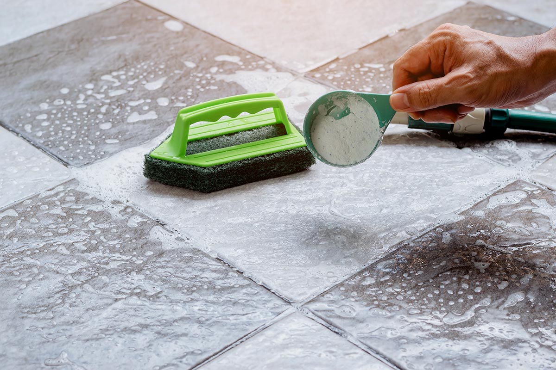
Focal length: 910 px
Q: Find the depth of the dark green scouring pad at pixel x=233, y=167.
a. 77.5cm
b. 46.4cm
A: a. 77.5cm
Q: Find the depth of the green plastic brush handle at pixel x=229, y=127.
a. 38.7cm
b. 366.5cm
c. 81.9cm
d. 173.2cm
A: c. 81.9cm
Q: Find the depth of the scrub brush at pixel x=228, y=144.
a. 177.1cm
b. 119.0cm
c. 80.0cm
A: c. 80.0cm
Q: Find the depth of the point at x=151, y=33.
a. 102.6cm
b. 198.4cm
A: a. 102.6cm
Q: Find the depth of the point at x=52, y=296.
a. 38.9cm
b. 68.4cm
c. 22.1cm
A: b. 68.4cm
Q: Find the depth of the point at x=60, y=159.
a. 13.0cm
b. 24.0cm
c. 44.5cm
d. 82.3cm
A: d. 82.3cm
